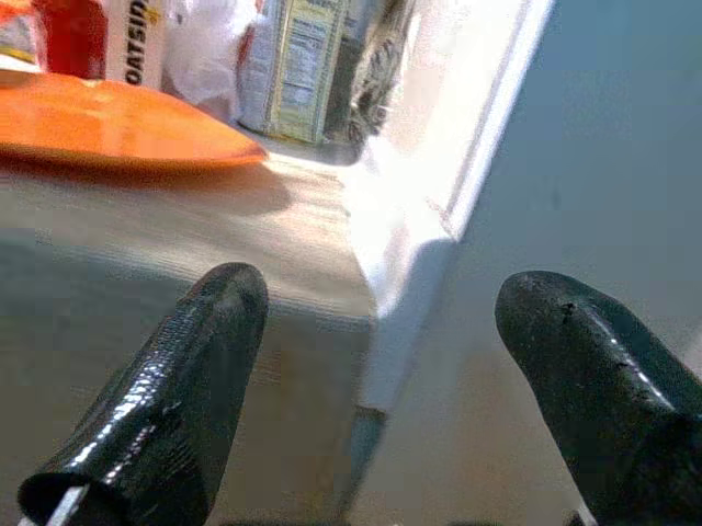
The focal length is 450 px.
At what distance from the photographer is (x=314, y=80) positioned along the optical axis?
18.04 inches

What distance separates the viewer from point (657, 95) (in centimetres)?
11.8

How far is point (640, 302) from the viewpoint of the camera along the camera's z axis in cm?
14.1

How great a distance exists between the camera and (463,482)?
0.17 meters

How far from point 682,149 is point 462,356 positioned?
0.09 meters

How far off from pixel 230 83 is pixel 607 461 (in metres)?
0.46

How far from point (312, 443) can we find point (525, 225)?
10.6 centimetres

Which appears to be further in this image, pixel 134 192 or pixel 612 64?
pixel 134 192

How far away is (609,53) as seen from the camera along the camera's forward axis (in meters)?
0.11

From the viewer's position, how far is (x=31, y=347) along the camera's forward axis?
146 mm

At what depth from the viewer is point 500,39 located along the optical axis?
5.25 inches

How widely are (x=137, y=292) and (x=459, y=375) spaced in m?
0.11

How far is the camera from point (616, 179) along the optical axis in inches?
4.97

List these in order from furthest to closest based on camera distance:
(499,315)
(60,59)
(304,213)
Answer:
1. (60,59)
2. (304,213)
3. (499,315)

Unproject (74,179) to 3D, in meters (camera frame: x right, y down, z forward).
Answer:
(-0.113, -0.033, 0.182)

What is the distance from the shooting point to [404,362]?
150 mm

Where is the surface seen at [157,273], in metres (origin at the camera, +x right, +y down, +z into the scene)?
(-0.059, 0.005, 0.136)

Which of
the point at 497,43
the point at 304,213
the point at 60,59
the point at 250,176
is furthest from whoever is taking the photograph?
the point at 60,59

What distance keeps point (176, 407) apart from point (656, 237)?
0.458ft

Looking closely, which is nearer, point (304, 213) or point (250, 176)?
point (304, 213)

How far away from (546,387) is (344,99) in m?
0.47

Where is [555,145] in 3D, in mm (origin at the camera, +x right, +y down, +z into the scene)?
(57, -31, 123)

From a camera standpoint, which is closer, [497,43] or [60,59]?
[497,43]
